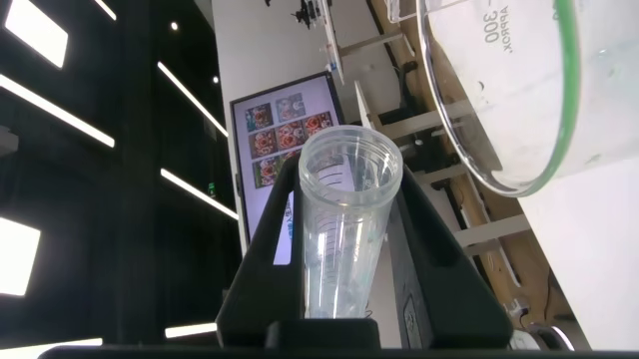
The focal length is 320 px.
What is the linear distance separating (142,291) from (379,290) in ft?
10.535

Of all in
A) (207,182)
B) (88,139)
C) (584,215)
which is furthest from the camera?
(207,182)

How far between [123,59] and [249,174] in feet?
10.744

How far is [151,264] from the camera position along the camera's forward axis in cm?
442.6

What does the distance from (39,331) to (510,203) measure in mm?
4549

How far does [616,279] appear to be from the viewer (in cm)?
20.7

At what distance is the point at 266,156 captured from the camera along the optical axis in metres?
3.219

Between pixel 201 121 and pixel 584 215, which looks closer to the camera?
pixel 584 215

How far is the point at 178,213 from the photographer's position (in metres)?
4.943

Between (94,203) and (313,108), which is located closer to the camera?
(313,108)

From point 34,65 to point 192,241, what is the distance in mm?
3015

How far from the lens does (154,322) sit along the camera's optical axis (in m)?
4.279

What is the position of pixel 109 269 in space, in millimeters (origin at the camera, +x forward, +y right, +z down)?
(4002, -2558, 1141)

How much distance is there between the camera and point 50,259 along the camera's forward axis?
3.548 meters

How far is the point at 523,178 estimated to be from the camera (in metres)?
0.081

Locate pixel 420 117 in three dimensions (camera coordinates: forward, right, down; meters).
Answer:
(1.603, 0.532, -0.306)

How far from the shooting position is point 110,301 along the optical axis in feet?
12.881
